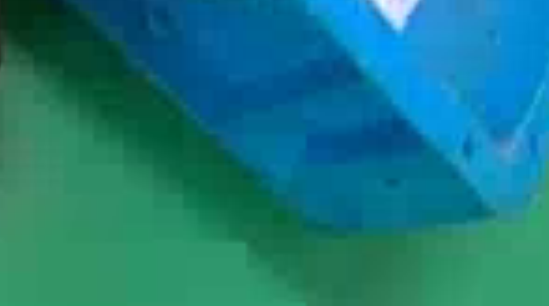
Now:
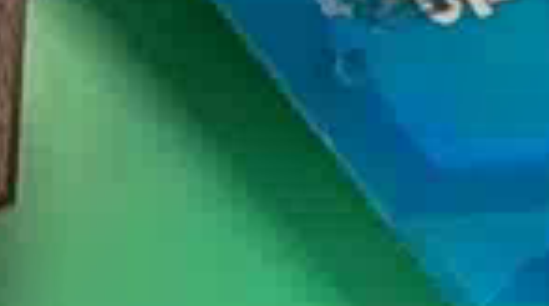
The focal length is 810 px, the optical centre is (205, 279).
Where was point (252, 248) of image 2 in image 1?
[114, 161]
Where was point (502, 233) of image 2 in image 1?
[279, 123]
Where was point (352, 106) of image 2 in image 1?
[167, 50]
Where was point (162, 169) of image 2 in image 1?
[41, 115]
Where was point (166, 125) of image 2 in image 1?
[38, 82]
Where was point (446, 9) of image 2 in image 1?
out of view
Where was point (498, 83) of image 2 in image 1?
[255, 23]
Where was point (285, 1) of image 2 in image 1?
out of view
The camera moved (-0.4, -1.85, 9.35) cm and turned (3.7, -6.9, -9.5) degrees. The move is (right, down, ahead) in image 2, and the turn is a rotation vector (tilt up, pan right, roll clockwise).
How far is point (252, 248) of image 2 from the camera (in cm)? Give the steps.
In image 1: (114, 161)
Lens distortion: small
With the camera's turn undone = (114, 161) rotated by (-3.7, 6.9, 9.5) degrees = (228, 209)
Disparity in y = 209 - 248 = -39 px
Pixels from centre = 209 - 279 = -70 px
Depth = (focal length × move down - pixels from centre × move ahead) / disparity = (810 × (-1.85) - (-70) × 9.35) / (-39) = (-1498.5 - (-654.5)) / (-39) = -844 / (-39) = 21.6 cm
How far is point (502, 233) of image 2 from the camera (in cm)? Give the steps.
In image 1: (279, 123)
Lens distortion: small
With the camera's turn undone = (279, 123) rotated by (-3.7, 6.9, 9.5) degrees = (398, 196)
Disparity in x = 398 - 502 = -104 px
Pixels from centre = 398 - 205 = 193 px
Depth = (focal length × move right - pixels from centre × move ahead) / disparity = (810 × (-0.4) - 193 × 9.35) / (-104) = (-324 - 1804.55) / (-104) = -2128.55 / (-104) = 20.5 cm
